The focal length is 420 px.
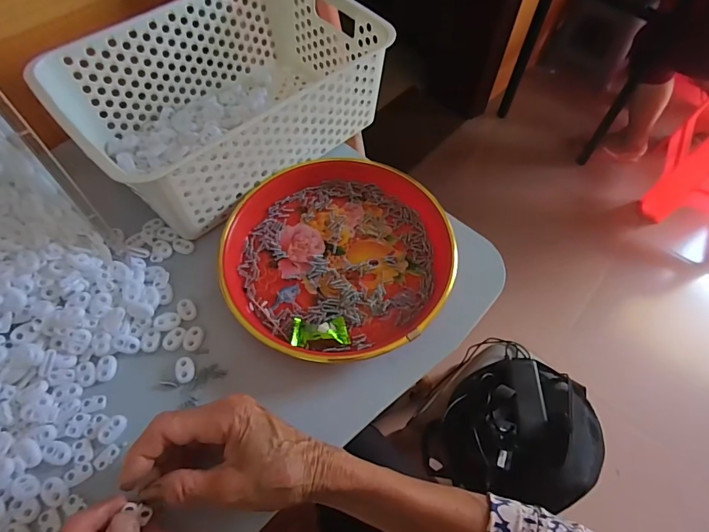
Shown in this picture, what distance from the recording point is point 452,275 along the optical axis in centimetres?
38.5

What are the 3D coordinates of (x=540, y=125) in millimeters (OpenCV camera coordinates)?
(759, -570, 1654)

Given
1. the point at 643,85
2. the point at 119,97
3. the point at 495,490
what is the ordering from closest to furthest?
the point at 119,97 < the point at 495,490 < the point at 643,85

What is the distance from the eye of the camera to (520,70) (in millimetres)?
1526

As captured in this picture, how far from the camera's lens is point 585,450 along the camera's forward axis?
676mm

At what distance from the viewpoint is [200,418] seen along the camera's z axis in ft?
0.896

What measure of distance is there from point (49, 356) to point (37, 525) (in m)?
0.125

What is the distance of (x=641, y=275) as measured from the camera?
144.7 centimetres

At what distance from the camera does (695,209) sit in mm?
1334

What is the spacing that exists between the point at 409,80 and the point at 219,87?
4.303 ft

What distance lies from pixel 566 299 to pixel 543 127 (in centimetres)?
71.2

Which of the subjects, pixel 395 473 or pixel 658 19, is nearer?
pixel 395 473

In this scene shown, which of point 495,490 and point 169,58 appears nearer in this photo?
point 169,58

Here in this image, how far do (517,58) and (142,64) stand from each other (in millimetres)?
1422

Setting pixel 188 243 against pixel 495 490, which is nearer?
pixel 188 243

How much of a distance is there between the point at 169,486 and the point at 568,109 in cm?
180.0

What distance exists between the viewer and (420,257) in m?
0.416

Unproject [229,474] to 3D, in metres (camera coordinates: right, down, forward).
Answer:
(-0.079, 0.132, 0.268)

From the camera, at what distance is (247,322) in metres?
0.369

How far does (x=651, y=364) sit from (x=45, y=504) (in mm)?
1712

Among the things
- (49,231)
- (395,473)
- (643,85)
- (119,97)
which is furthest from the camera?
(643,85)

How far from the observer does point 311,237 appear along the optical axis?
0.434 metres

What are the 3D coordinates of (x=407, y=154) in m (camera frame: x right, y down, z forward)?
(0.237, -0.489, 1.811)
